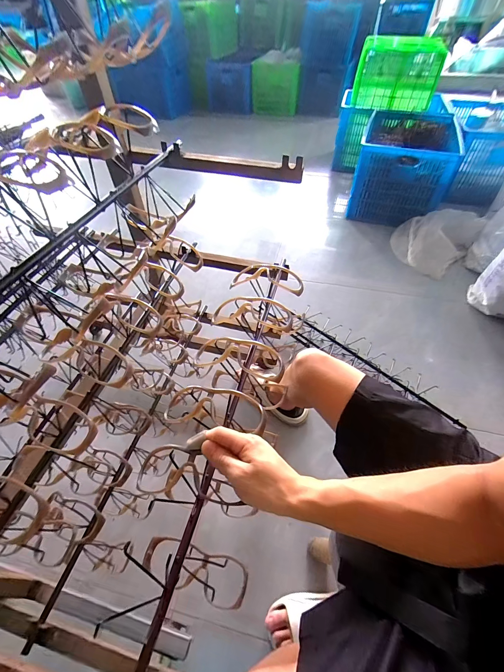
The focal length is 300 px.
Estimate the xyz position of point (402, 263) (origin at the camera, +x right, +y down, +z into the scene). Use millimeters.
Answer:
(713, -345, 1400)

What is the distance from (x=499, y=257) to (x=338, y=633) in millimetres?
1244

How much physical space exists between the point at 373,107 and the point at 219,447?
2.65 m

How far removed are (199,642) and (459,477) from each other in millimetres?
613

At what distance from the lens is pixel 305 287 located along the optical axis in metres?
1.26

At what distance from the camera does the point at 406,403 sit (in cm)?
45.2

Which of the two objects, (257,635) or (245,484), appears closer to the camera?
(245,484)

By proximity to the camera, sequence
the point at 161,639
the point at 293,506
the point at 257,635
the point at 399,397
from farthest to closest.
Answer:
the point at 257,635
the point at 161,639
the point at 399,397
the point at 293,506

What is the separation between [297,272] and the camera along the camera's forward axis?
1327 millimetres

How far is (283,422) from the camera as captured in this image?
86.8 centimetres

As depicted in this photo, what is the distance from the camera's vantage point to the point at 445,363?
103.3 cm

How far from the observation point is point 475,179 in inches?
64.54

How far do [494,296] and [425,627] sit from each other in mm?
1113

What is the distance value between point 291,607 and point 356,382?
498 mm

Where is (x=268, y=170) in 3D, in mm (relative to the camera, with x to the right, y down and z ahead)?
(28, -270, 482)

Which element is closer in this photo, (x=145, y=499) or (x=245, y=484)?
(x=245, y=484)

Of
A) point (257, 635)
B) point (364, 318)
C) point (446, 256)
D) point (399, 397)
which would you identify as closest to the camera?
point (399, 397)

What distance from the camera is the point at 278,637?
1.888 ft

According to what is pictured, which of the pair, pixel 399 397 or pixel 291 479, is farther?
pixel 399 397

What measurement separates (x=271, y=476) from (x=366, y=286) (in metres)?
1.15

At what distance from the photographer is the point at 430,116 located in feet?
6.23

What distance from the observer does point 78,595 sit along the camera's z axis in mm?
559

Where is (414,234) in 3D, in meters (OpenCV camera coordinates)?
(0.787, -0.491, 1.434)
